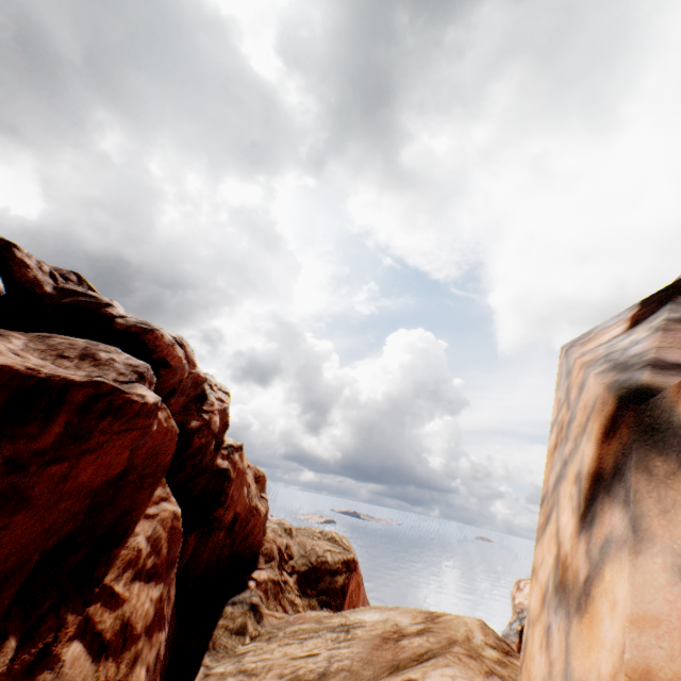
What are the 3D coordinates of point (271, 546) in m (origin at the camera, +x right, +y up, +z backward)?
(-4.06, -12.19, -20.16)

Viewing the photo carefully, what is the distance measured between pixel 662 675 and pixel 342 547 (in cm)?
2875

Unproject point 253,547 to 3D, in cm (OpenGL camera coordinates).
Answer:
(-492, -1175, -1933)

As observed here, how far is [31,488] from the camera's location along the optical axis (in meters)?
6.20

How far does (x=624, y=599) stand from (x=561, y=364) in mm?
5428

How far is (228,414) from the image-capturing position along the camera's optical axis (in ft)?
61.6

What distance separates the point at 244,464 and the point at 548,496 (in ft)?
55.1

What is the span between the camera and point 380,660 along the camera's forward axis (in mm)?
9492

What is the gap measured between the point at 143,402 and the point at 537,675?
28.6 feet

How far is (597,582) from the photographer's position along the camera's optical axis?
7.97 feet

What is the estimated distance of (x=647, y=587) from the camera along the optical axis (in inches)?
70.7

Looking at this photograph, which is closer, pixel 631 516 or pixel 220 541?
pixel 631 516

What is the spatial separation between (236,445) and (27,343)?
41.4 feet

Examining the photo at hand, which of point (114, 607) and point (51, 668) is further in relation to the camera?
point (114, 607)

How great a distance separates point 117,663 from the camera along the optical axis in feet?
23.6

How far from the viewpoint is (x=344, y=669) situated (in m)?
9.47

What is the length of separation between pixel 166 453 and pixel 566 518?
12078 millimetres

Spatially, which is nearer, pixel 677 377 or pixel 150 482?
pixel 677 377

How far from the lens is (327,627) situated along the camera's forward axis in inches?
486

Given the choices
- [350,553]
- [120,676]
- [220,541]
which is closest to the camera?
[120,676]

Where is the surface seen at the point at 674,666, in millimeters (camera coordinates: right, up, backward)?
(1491, -1457, -1521)

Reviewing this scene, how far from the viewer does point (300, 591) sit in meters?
20.2

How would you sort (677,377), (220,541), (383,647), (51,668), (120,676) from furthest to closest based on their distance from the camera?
(220,541) → (383,647) → (120,676) → (51,668) → (677,377)
